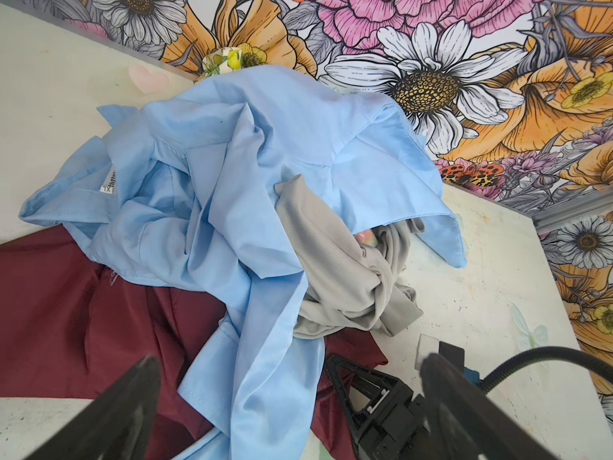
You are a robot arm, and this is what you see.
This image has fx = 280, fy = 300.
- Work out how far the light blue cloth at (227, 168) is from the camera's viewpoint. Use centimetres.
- 23.9 centimetres
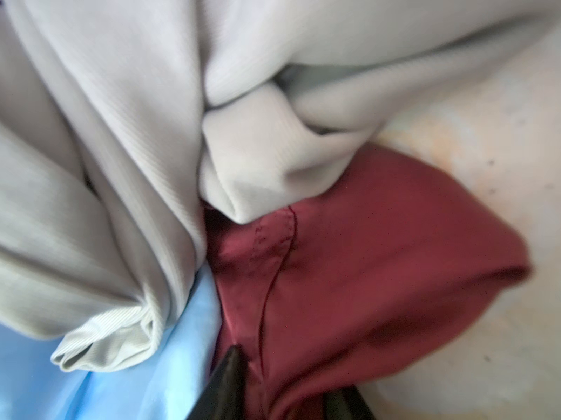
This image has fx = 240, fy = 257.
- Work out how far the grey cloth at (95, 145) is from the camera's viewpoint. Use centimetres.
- 6.0 centimetres
